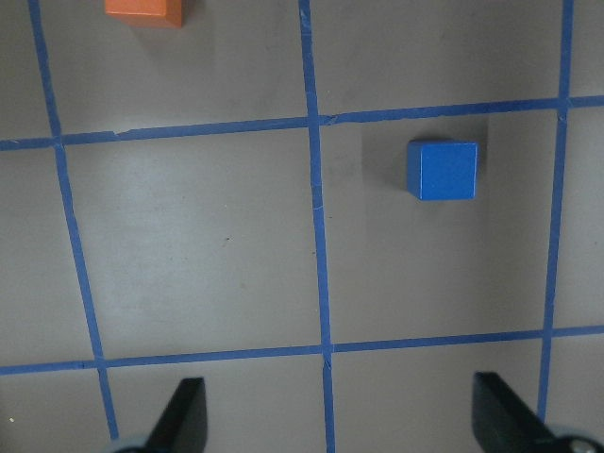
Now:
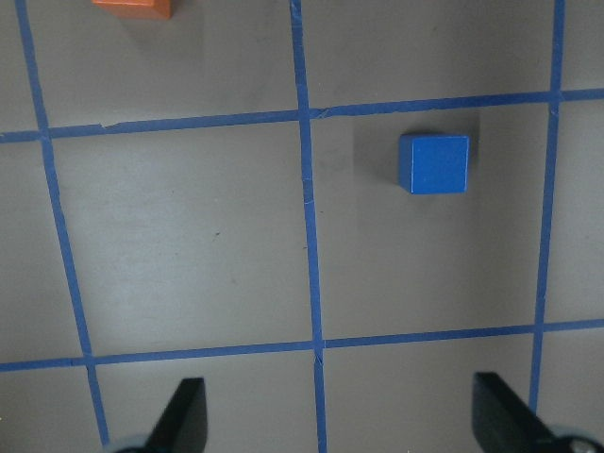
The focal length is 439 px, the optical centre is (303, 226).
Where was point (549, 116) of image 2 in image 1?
[558, 123]
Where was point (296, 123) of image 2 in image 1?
[306, 129]
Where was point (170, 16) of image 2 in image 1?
[181, 25]
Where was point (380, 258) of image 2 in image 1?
[389, 263]
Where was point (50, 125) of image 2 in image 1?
[63, 132]
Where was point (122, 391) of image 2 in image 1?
[132, 394]
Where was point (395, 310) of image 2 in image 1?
[404, 315]
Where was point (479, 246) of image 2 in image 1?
[488, 252]
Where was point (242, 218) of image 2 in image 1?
[251, 223]
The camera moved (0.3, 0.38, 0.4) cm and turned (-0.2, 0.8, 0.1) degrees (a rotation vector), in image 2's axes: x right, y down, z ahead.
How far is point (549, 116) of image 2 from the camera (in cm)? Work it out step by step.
Match in image 1: (558, 123)
Lens distortion: small
With the camera's turn undone = (558, 123) rotated by (0.2, -0.8, -0.1) degrees = (550, 122)
Parallax in y = 122 − 116 = 6 px, too small to triangulate
Depth ≈ 41.7 cm
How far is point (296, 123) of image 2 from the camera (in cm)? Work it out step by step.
Match in image 1: (306, 129)
Lens distortion: small
With the camera's turn undone = (306, 129) rotated by (0.2, -0.8, -0.1) degrees = (300, 127)
Parallax in x = 300 − 296 = 4 px, too small to triangulate
Depth ≈ 41.5 cm
